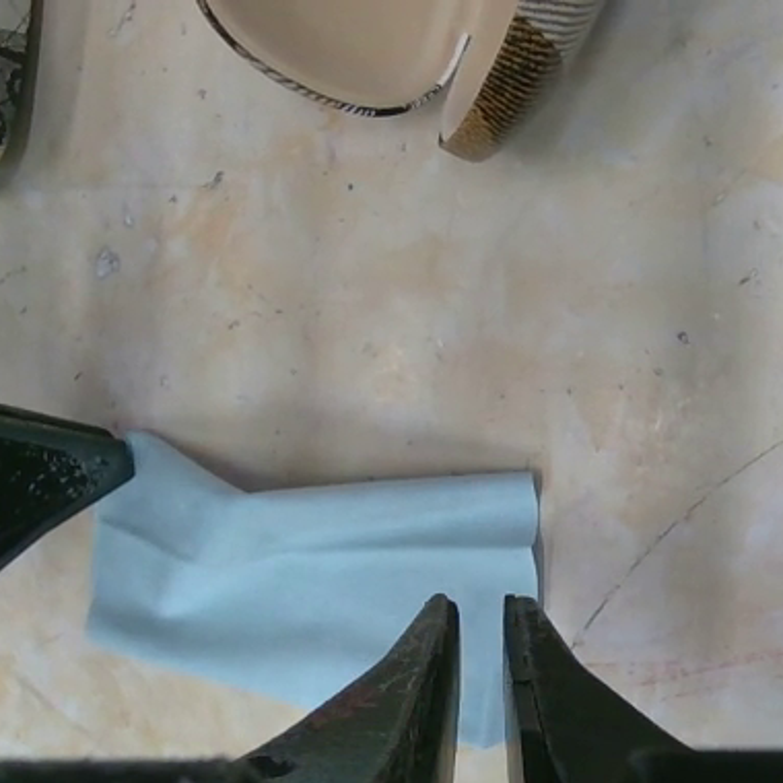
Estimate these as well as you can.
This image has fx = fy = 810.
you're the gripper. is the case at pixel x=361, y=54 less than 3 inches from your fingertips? no
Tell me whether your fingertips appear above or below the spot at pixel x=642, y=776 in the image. above
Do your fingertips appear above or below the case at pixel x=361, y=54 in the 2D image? below
